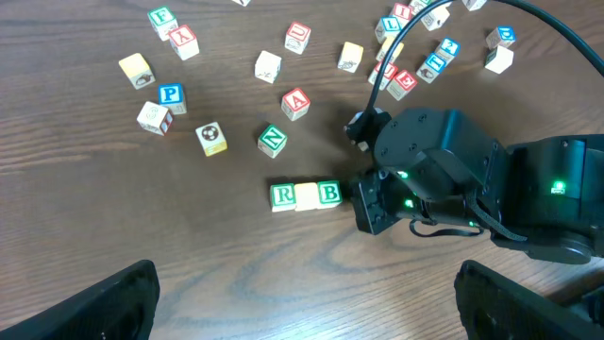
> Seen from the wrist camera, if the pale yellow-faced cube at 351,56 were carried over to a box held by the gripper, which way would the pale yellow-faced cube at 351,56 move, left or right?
left
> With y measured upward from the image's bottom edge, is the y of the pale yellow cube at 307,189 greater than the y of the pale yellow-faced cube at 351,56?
no
